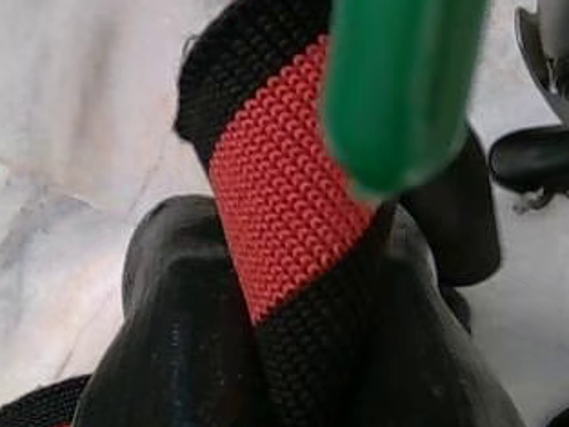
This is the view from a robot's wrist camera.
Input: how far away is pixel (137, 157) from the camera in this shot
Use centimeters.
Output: Depth: 91.4 centimeters.
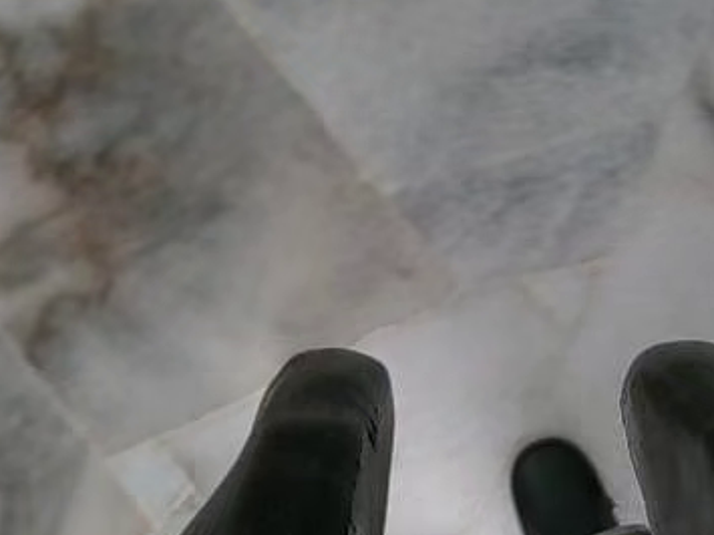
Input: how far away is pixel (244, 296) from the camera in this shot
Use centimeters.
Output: Depth: 66.5 centimeters.
